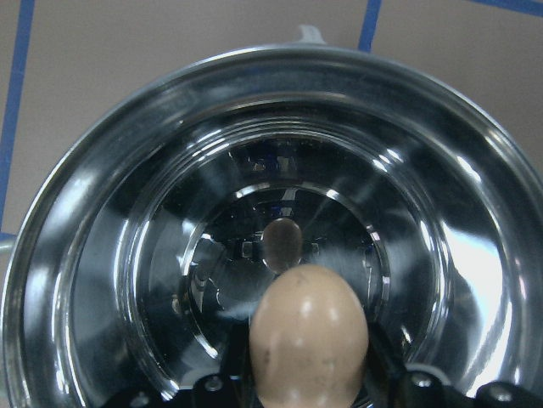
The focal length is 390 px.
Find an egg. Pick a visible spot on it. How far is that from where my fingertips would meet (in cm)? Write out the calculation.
Where the fingertips would meet: at (304, 346), depth ≈ 16.0 cm
Egg: at (308, 331), depth ≈ 12.1 cm
Ahead = object depth − fingertip depth = 12.1 − 16.0 = -3.9 cm
Right of the fingertips ≈ -0.2 cm
Down from the fingertips ≈ -1.9 cm
Straight-line distance = √(ahead² + right² + down²) = √((-3.9)² + (-0.2)² + (-1.9)²) = 4.3 cm
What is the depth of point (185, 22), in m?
0.28
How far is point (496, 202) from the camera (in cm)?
17.0
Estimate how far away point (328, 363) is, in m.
0.12
